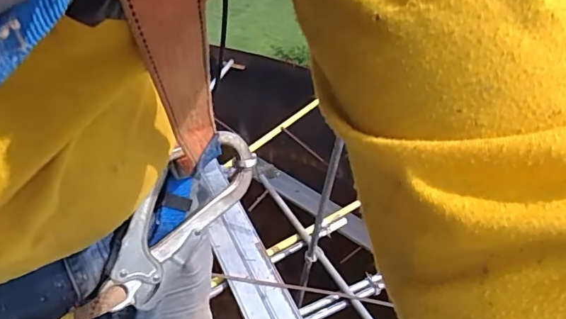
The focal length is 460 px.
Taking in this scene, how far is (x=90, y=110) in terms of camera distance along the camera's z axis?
0.276 meters

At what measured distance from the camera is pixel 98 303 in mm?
432

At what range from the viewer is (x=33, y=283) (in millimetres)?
436

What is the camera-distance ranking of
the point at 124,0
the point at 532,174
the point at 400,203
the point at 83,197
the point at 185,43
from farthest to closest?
the point at 83,197, the point at 185,43, the point at 124,0, the point at 400,203, the point at 532,174

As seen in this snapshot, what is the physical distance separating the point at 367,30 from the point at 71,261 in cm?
40.4

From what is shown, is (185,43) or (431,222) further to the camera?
(185,43)

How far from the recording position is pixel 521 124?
0.336ft

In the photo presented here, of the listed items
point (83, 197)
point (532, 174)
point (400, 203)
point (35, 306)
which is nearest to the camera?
point (532, 174)

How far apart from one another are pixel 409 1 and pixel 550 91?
0.042 m

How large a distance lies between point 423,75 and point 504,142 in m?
0.027

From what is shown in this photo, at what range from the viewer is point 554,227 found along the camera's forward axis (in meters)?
0.094

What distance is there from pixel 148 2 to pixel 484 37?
0.167m

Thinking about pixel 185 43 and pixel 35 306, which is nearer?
pixel 185 43

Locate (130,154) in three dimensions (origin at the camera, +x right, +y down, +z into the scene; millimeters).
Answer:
(-106, -3, 352)

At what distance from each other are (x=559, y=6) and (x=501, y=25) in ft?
0.046

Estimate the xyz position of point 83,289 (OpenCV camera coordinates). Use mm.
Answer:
(-178, 120, 448)

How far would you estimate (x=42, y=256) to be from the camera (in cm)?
35.0

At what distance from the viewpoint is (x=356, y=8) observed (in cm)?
12.8

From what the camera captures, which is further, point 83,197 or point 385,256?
point 83,197

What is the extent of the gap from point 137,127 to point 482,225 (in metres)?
0.290

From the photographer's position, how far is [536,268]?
98 mm

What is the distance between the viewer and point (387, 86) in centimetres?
12.1

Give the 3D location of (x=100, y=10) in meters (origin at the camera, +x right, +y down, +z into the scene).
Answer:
(-0.079, -0.066, 0.224)
